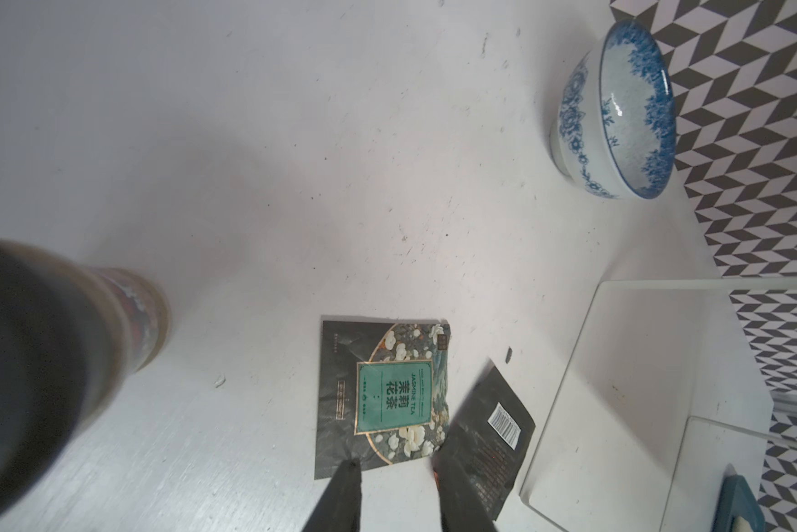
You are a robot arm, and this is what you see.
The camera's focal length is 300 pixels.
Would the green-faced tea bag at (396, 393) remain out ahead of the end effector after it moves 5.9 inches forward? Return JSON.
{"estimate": false}
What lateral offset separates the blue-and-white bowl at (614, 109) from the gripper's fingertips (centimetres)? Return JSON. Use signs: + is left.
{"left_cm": -19.4}
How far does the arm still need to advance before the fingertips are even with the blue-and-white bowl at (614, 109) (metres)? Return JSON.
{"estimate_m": 0.228}
